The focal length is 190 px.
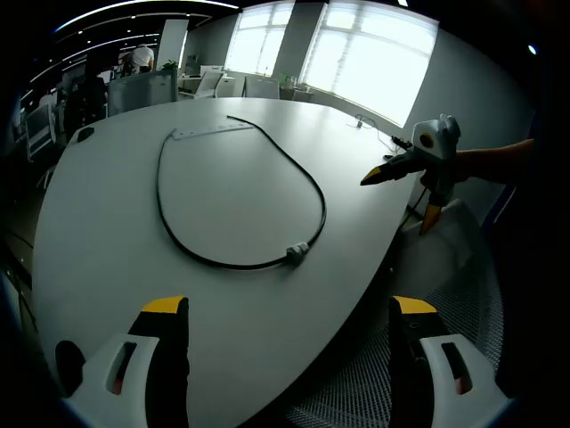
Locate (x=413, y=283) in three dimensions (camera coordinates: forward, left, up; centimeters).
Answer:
(25.1, -21.1, -11.4)

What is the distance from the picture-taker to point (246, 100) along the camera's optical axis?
1.062 m

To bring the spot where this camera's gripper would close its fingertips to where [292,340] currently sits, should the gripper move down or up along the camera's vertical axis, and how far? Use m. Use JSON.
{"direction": "down", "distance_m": 0.080}

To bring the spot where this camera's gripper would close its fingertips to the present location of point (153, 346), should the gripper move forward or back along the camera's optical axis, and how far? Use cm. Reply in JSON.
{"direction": "back", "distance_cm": 6.6}

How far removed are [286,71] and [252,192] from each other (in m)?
3.421

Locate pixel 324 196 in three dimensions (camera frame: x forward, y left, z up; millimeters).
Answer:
(406, -80, 42)

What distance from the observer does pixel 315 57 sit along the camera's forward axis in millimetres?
2237

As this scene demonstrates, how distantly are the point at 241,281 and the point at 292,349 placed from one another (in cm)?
10.3

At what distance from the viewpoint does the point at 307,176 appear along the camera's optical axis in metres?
0.452

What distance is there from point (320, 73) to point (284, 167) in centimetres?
289.5

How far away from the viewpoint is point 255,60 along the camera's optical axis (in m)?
2.974

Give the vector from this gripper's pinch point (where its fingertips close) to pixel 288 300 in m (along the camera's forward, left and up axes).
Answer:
(0.099, 0.004, -0.046)

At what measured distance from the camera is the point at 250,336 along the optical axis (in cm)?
17.0

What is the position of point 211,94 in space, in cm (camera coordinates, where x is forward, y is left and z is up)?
(225.7, 116.4, 183.4)

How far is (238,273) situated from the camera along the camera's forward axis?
0.738 ft

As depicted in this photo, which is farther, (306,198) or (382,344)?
(306,198)

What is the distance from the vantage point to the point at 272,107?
103.4cm

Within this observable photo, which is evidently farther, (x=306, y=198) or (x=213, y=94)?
(x=213, y=94)

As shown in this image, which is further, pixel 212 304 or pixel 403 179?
pixel 403 179

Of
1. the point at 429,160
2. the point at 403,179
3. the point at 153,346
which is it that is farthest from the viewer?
the point at 403,179

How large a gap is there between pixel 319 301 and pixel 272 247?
4.03 inches

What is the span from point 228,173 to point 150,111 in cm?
71.4

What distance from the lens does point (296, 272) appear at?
0.249 m

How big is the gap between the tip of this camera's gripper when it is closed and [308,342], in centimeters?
10.9

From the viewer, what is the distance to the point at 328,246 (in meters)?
0.300

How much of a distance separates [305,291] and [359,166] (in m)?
0.528

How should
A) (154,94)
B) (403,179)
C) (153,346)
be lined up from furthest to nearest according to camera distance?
(154,94)
(403,179)
(153,346)
